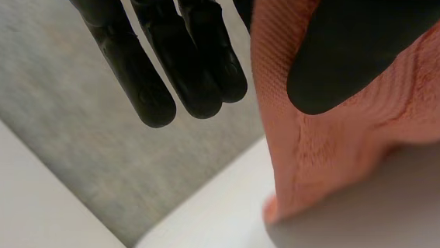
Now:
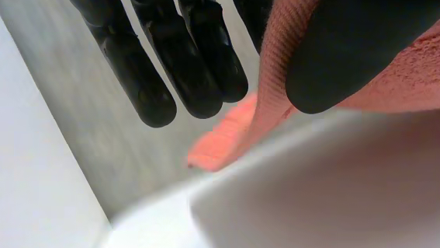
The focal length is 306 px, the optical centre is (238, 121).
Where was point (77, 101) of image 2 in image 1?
[75, 157]
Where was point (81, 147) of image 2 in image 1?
[88, 195]
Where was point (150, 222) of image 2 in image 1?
[165, 244]
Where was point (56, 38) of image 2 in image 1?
[41, 109]
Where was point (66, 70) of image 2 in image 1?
[57, 134]
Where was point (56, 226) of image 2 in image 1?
out of view
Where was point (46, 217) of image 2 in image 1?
out of view
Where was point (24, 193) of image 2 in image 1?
out of view
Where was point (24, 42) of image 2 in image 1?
[14, 120]
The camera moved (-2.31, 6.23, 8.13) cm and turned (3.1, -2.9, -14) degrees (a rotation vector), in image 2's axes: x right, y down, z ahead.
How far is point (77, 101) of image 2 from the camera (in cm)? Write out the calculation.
Same point in image 1: (75, 157)
Lens distortion: small
With the camera's turn undone = (75, 157) rotated by (-3.1, 2.9, 14) degrees = (88, 135)
Parallax in y = 135 − 101 = 34 px
Pixels from centre = 135 − 121 = 14 px
Depth = (focal length × move down − pixels from centre × move ahead) / parallax = (306 × 6.23 − 14 × 8.13) / 34 = (1906.38 − 113.82) / 34 = 1792.56 / 34 = 52.7 cm
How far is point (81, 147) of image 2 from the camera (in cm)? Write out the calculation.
Same point in image 1: (88, 195)
Lens distortion: small
With the camera's turn undone = (88, 195) rotated by (-3.1, 2.9, 14) degrees = (90, 174)
Parallax in y = 174 − 147 = 27 px
Pixels from centre = 174 − 121 = 53 px
Depth = (focal length × move down − pixels from centre × move ahead) / parallax = (306 × 6.23 − 53 × 8.13) / 27 = (1906.38 − 430.89) / 27 = 1475.49 / 27 = 54.6 cm
